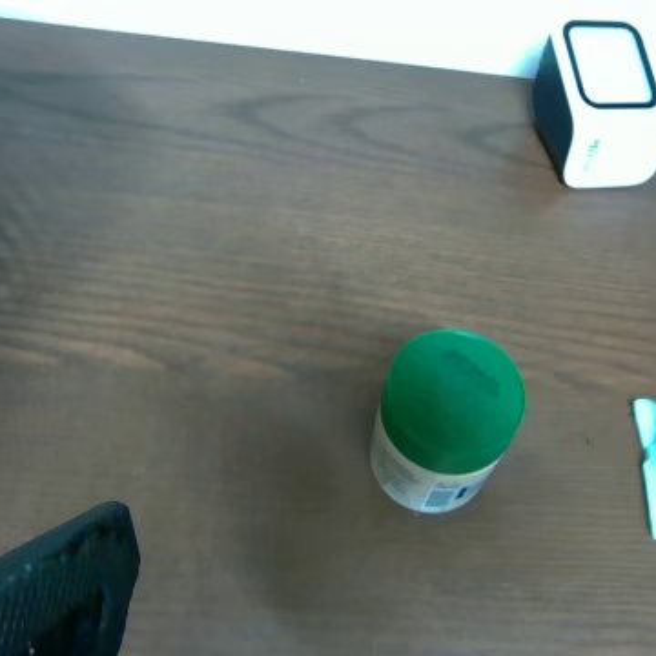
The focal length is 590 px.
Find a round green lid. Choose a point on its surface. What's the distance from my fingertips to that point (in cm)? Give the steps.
Where the fingertips would meet: pixel (407, 538), depth ≈ 9.5 cm
Round green lid: pixel (454, 390), depth ≈ 27.0 cm
Ahead = object depth − fingertip depth = 27.0 − 9.5 = 17.5 cm
Right of the fingertips ≈ 2.0 cm
Down from the fingertips ≈ -0.5 cm
Straight-line distance = √(ahead² + right² + down²) = √(17.5² + 2.0² + (-0.5)²) = 17.6 cm
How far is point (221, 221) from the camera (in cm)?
42.1
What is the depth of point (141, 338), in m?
0.359
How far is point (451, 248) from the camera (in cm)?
43.8
